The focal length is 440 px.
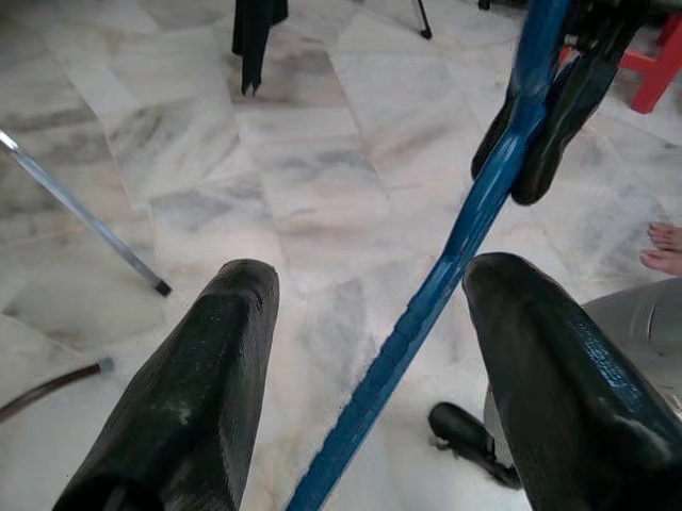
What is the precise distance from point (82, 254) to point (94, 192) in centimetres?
16.7

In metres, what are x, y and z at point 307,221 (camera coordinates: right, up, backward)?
(-0.085, 0.074, -0.978)

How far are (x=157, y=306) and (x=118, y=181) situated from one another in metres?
0.349

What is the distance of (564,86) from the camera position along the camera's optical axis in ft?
0.583

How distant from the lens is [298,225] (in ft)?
3.200

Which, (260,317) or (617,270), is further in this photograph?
(617,270)

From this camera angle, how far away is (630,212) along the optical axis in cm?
100.8

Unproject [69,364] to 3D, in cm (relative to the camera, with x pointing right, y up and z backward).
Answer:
(-53.4, -21.3, -83.5)

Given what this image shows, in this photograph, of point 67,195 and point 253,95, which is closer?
point 67,195

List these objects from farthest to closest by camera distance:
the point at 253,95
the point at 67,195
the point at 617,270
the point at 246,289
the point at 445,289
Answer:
1. the point at 253,95
2. the point at 617,270
3. the point at 67,195
4. the point at 445,289
5. the point at 246,289

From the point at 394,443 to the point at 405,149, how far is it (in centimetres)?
67.7

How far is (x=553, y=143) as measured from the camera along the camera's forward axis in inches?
7.23

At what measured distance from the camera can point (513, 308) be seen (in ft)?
0.264

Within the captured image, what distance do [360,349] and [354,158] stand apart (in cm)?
47.8

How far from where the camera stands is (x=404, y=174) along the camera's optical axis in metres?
1.043

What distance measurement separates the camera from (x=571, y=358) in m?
0.063

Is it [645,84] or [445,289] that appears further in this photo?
[645,84]

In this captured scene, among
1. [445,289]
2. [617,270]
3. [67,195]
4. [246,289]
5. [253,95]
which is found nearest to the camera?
[246,289]

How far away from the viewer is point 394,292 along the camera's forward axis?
0.901 meters

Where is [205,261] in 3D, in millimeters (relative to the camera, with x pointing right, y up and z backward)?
(-300, -14, -929)

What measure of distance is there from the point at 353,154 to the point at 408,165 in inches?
5.46

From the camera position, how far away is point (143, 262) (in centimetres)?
90.5

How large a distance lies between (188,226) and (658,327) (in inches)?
34.83
